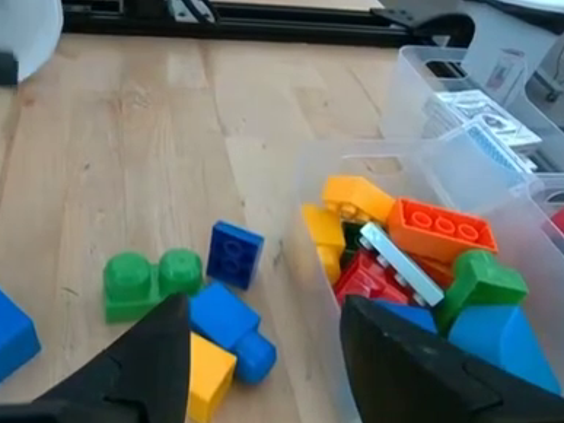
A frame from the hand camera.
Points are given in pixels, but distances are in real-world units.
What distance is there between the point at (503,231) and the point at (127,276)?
256 mm
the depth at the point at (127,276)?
269 mm
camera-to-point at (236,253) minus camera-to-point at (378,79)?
-289 mm
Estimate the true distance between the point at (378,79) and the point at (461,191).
255 mm
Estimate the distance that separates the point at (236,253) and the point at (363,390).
218 mm
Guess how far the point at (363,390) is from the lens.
92 mm
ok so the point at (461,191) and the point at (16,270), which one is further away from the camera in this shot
the point at (461,191)
